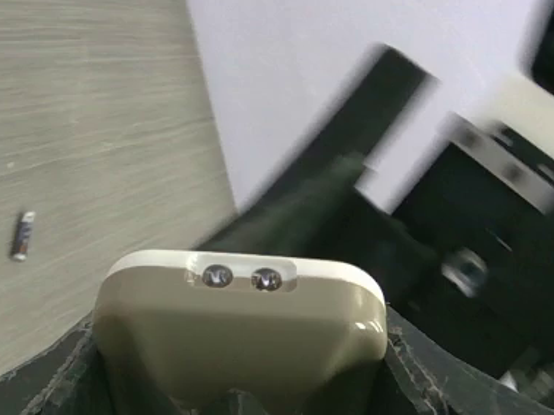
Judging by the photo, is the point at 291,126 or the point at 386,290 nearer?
the point at 386,290

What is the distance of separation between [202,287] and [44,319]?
476 mm

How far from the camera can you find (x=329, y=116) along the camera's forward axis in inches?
9.03

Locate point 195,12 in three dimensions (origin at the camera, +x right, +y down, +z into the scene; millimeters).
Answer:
(-110, -262, 856)

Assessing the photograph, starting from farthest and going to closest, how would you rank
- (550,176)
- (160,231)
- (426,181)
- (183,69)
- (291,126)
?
1. (291,126)
2. (183,69)
3. (160,231)
4. (426,181)
5. (550,176)

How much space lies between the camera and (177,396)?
0.361 ft

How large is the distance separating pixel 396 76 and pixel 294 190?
55 millimetres

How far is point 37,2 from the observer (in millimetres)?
582

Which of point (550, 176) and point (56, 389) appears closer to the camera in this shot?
point (56, 389)

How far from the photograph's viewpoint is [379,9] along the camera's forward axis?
79.7cm

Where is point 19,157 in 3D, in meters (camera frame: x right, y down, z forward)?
(-0.220, -0.043, 0.535)

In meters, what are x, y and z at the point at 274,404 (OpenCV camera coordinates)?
(-0.001, 0.035, 0.111)

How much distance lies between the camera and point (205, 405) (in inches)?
4.40

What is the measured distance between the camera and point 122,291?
0.331 feet

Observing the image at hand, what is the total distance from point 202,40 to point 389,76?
67.8 centimetres

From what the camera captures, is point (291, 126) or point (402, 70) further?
point (291, 126)

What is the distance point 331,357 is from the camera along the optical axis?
0.343ft

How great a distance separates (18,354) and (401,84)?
0.41m

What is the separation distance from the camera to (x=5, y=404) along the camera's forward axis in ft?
0.27

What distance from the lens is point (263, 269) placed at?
10.5 centimetres

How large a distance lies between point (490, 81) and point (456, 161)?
0.58 m

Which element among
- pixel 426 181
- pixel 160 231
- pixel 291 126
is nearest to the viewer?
pixel 426 181

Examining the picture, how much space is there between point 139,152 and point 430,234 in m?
0.51
